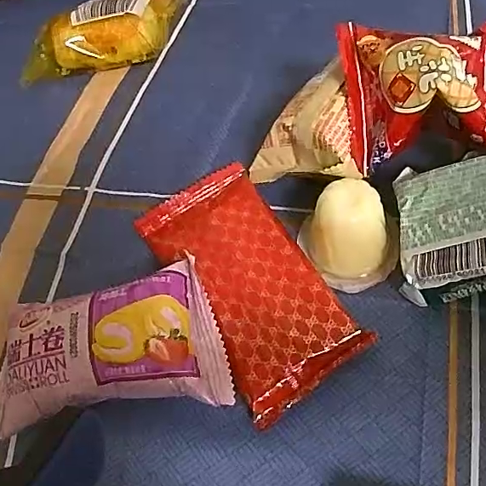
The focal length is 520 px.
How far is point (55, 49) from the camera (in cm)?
30.6
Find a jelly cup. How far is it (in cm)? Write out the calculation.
Position in the image: (347, 236)
Endpoints: (321, 193), (382, 281)
Span in pixels = √((382 − 321)² + (281 − 193)²) = 107 px
Physical span ≈ 5.0 cm
Distance from the camera = focal length × physical span / span in pixels = 520 × 5.0 / 107 = 24.3 cm
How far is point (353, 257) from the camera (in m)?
0.232
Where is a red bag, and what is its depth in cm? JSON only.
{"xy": [431, 87], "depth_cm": 21.2}
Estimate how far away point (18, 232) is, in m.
0.264
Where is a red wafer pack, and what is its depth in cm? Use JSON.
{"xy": [258, 280], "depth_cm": 23.4}
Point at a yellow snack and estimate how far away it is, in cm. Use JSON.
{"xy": [103, 40], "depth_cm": 30.5}
